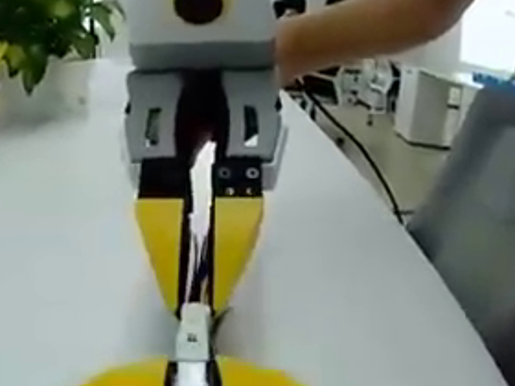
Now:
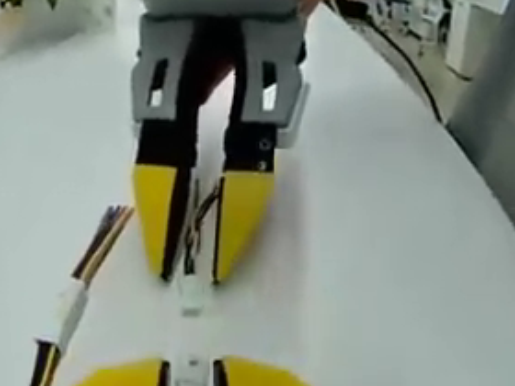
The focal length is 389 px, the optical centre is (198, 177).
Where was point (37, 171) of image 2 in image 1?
[47, 281]
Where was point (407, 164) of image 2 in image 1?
[373, 266]
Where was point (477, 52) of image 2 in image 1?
[425, 117]
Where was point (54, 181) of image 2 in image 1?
[66, 292]
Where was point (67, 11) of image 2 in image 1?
[42, 98]
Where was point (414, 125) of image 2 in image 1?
[377, 225]
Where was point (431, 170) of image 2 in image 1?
[394, 269]
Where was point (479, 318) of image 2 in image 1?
out of view
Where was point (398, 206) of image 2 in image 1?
[368, 306]
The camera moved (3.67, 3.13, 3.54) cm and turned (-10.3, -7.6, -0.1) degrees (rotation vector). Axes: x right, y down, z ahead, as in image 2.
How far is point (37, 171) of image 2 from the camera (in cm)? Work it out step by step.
Same point in image 1: (47, 281)
Lens distortion: too large to triangulate
Depth ≈ 25.7 cm
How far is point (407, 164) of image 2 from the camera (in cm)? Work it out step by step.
Same point in image 1: (373, 266)
Lens distortion: too large to triangulate
Depth ≈ 24.7 cm
